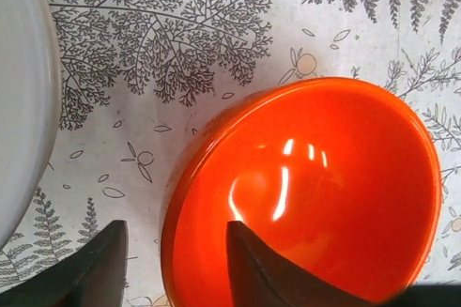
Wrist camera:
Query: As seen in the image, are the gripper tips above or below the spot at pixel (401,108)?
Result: below
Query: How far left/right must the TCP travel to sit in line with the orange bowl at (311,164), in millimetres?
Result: right 57
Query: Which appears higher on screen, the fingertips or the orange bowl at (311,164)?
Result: the orange bowl at (311,164)
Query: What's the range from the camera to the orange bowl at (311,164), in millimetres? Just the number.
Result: 176
